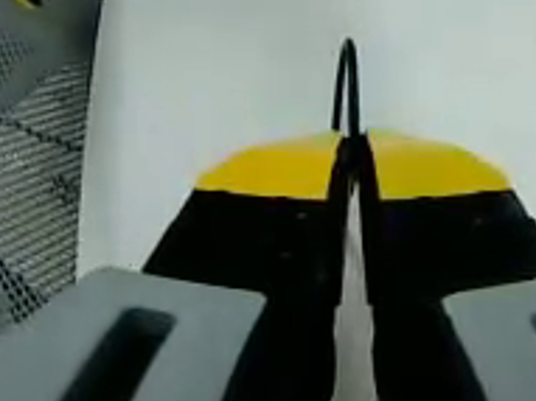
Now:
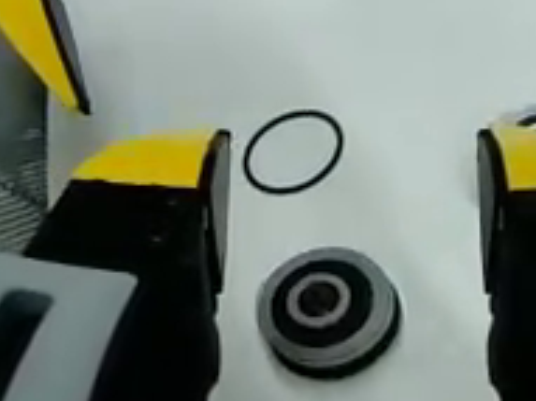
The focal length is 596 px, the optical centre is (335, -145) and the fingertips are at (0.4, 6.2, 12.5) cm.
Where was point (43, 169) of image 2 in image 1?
[81, 112]
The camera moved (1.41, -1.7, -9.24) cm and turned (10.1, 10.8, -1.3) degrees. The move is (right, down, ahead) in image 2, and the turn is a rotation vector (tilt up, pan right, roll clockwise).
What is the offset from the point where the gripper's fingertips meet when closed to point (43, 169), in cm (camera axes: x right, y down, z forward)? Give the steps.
In image 1: (81, 112)
Lens distortion: too large to triangulate
Depth by eye ≈ 26.1 cm
Right of the camera ≈ -15.8 cm
Down from the camera ≈ 17.0 cm
From the fingertips = (right, down, depth) - fingertips = (-15.8, 17.0, 26.1) - (0.4, 6.2, 12.5) = (-16.2, 10.8, 13.6) cm
Between the fingers? no
